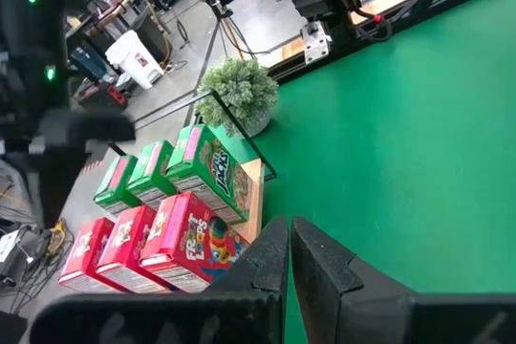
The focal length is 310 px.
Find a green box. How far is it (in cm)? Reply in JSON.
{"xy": [205, 172], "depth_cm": 35.5}
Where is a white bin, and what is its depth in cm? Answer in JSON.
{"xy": [127, 53], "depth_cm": 352.1}
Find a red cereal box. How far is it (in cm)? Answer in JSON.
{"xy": [118, 267], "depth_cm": 29.1}
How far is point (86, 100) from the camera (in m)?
3.64
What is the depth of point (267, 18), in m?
3.28
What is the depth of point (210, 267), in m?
0.30
